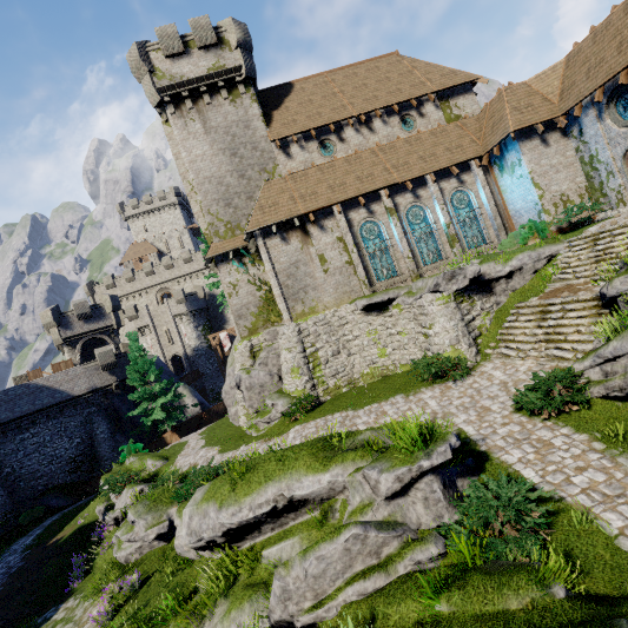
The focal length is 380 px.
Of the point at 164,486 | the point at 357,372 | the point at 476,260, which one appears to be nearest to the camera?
the point at 164,486

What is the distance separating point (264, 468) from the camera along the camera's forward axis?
1128 cm

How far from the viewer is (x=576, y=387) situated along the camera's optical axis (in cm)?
1033

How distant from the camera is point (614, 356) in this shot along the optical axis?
9.45 m

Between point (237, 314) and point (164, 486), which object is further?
point (237, 314)

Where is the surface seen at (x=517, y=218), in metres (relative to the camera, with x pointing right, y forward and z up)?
(12.21, 21.81, 5.76)

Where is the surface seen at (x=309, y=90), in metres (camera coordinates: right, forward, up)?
(-0.32, 26.91, 16.57)

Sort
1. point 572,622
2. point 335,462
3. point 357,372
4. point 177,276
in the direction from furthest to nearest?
point 177,276 > point 357,372 > point 335,462 > point 572,622

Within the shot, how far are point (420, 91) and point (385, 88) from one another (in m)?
2.41

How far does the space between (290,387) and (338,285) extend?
6344mm

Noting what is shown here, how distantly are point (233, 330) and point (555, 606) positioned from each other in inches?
2135

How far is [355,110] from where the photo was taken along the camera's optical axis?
81.5 feet

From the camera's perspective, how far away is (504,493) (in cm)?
741

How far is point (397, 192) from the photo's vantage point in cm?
2219

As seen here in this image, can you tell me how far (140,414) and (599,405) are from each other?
33.7m

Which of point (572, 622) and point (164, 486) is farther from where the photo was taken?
point (164, 486)

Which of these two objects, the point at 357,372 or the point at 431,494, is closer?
the point at 431,494

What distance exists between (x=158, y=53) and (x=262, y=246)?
14885 mm

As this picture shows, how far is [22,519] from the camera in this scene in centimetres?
3081

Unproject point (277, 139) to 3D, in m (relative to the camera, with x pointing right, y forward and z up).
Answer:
(-2.36, 24.22, 11.51)

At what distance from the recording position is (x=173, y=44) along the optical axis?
76.6 ft

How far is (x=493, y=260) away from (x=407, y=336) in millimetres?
5578

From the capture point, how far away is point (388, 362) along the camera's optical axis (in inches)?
798
